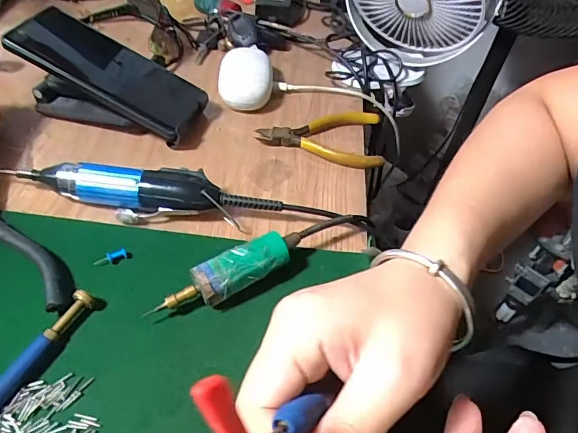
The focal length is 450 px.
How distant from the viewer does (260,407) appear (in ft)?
0.52

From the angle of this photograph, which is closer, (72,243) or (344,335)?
(344,335)

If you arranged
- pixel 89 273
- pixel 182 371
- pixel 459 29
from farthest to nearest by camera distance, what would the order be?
pixel 459 29 > pixel 89 273 > pixel 182 371

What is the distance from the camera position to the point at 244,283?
297 mm

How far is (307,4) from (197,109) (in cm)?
31.6

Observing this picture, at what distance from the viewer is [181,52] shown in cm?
54.0

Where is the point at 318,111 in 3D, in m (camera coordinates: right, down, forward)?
(0.032, -0.114, 0.483)

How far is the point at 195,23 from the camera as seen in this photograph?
572mm

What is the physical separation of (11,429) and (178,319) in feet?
0.35

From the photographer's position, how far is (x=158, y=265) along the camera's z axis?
1.069 feet

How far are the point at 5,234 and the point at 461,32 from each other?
0.47 metres

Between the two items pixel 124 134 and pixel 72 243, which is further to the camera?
pixel 124 134

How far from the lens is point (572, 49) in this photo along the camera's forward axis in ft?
3.30

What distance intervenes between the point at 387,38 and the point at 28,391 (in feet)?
1.67

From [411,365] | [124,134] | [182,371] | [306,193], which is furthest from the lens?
[124,134]

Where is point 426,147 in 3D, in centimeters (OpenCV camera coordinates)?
(46.3, -23.3, 150.2)

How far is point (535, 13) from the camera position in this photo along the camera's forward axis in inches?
31.89

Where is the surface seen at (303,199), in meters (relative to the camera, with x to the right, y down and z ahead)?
(0.012, -0.015, 0.379)

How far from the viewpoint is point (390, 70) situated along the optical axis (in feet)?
1.68

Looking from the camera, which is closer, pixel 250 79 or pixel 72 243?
pixel 72 243

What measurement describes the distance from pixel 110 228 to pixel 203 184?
0.08 m

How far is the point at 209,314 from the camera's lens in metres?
0.30

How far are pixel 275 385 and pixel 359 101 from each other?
0.39m
